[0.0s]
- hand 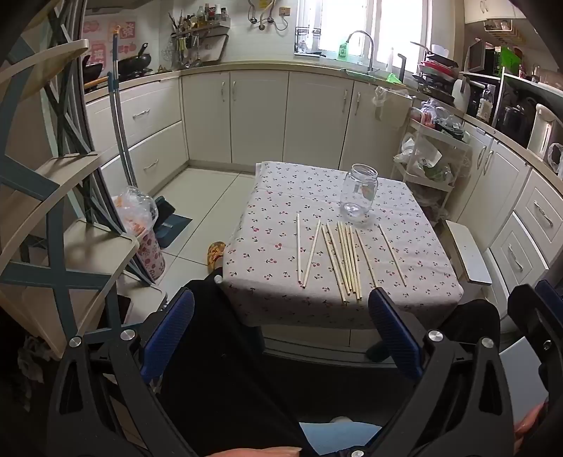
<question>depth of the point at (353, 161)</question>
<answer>128.4cm</answer>
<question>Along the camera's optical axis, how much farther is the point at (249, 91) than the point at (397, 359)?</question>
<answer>105.7cm</answer>
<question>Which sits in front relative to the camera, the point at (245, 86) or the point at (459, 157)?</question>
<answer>the point at (459, 157)</answer>
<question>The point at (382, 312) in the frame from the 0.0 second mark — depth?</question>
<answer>9.6cm</answer>
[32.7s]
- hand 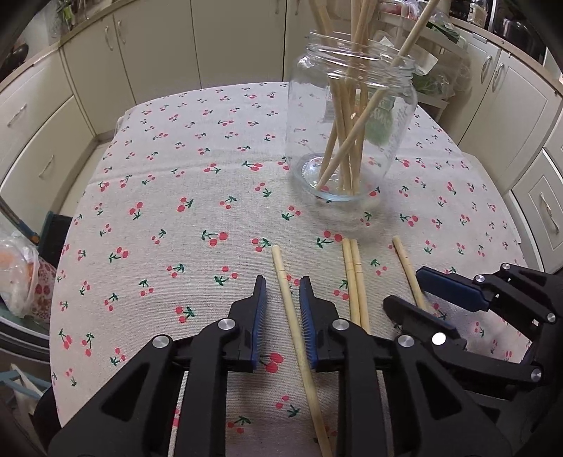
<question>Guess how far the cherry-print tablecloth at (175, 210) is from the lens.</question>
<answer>15.8cm</answer>
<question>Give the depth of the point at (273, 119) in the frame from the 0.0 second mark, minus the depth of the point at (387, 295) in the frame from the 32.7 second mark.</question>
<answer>110.1cm</answer>
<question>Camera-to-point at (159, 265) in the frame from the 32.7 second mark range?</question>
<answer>13.2cm</answer>
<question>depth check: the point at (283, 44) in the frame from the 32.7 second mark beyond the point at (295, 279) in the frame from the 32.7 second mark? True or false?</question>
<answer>true</answer>
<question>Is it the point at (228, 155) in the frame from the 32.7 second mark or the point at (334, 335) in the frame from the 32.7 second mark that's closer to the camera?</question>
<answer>the point at (334, 335) in the frame from the 32.7 second mark</answer>
